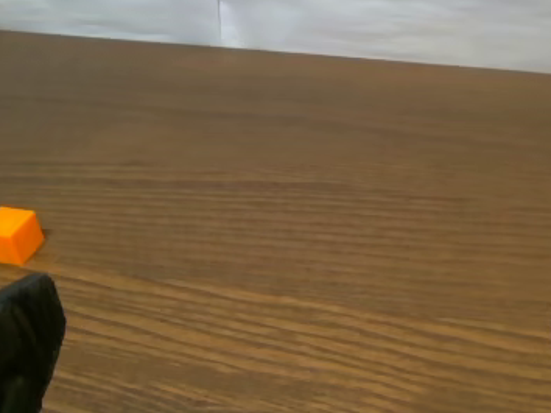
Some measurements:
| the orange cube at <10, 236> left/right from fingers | Left 19.7 centimeters |
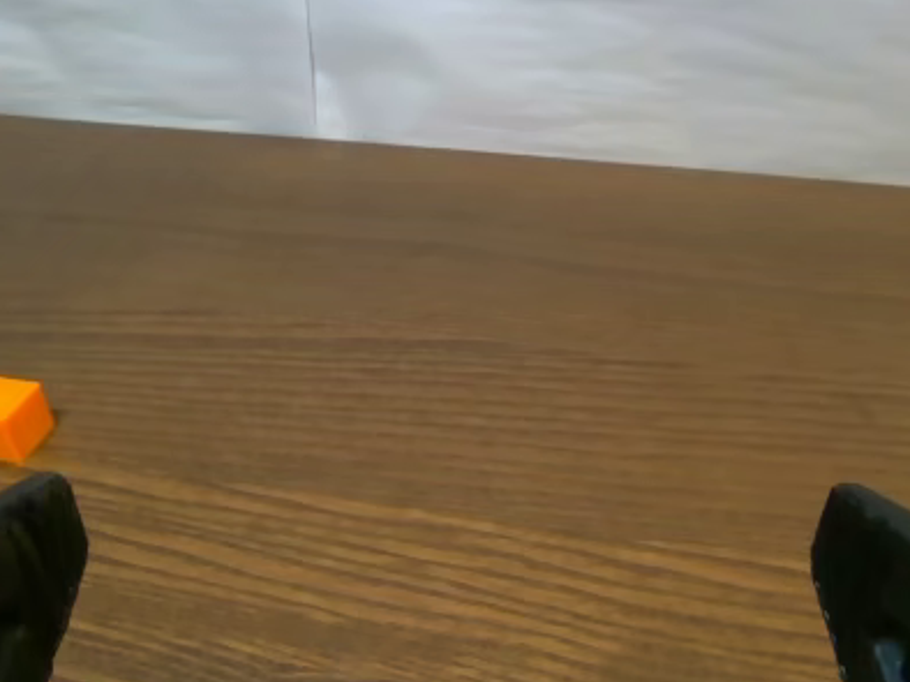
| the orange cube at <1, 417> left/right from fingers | Left 19.9 centimeters |
